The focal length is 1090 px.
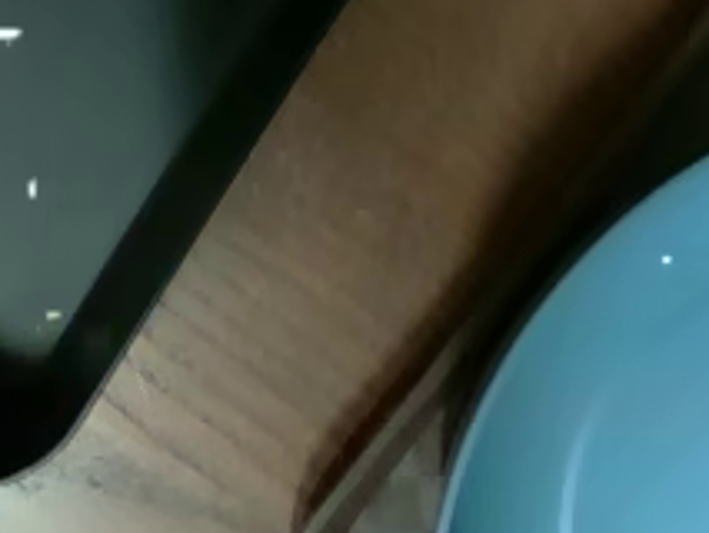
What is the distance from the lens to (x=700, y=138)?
0.820ft

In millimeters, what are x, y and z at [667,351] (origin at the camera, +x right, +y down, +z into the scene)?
(71, 19, 256)

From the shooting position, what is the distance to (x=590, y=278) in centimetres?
22.2

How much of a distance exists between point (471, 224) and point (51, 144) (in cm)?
9.5

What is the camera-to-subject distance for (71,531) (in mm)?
245

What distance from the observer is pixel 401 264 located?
0.808 ft

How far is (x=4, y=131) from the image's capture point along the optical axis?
0.734 ft

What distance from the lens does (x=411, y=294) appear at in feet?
0.813

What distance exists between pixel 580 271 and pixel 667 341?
0.207ft

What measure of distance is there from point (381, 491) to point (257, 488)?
1.11 inches

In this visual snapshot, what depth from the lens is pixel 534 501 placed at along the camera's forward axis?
255 millimetres

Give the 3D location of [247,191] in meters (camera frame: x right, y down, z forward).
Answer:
(-0.024, -0.017, 0.238)

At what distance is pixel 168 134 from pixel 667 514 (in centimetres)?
14.6

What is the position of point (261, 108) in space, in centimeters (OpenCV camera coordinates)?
(-1.9, -3.2, 21.9)

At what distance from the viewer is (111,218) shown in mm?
231

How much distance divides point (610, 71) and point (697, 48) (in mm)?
19

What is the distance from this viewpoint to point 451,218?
0.808 feet

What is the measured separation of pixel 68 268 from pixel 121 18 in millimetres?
55
